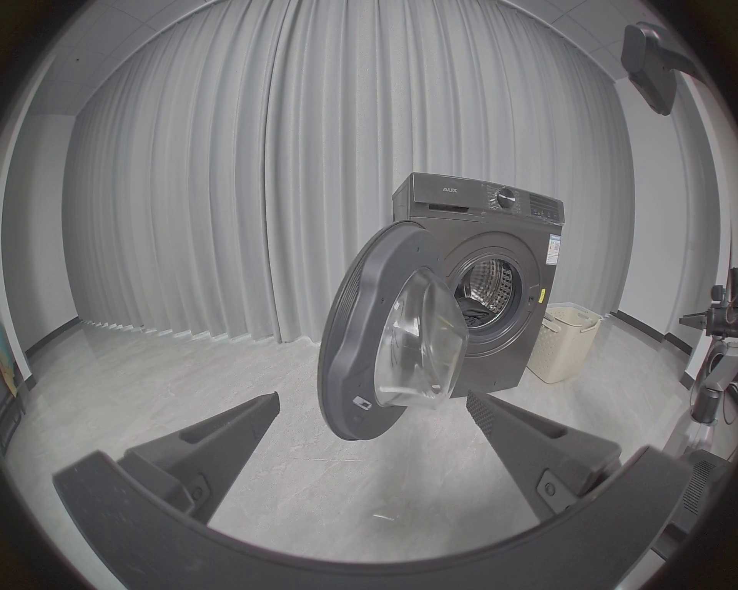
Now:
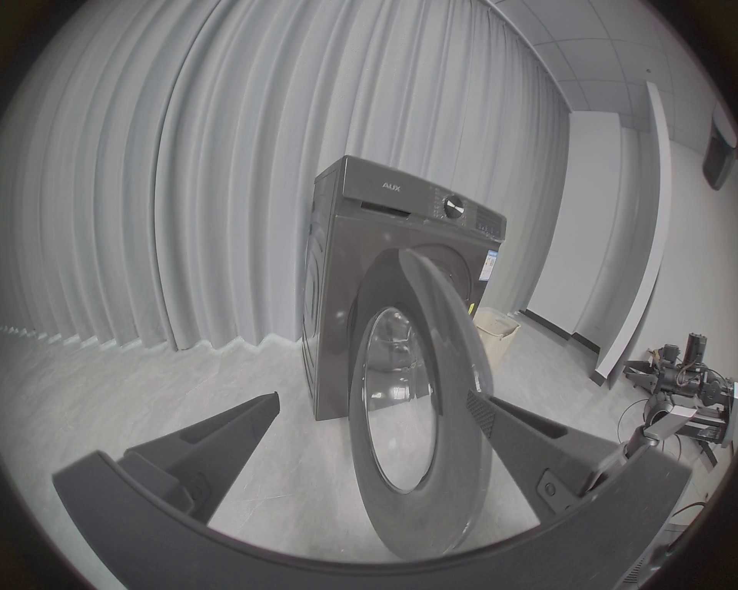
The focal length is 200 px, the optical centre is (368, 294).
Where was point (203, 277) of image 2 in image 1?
[307, 282]
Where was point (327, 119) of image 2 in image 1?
[393, 146]
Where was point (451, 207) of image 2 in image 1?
[503, 198]
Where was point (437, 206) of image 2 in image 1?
[490, 199]
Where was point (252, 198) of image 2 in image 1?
[344, 217]
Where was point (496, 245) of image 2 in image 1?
[557, 229]
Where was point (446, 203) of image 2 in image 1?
[498, 195]
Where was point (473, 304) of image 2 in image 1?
[544, 290]
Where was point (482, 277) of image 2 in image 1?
[549, 261]
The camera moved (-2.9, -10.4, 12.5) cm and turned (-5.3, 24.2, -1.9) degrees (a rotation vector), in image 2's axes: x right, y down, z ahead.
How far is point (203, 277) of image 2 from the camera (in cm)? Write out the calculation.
Match in image 1: (307, 282)
Lens distortion: too large to triangulate
Depth ~ 72.5 cm
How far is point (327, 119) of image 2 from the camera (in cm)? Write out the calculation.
Match in image 1: (393, 146)
Lens distortion: too large to triangulate
Depth ~ 69.1 cm
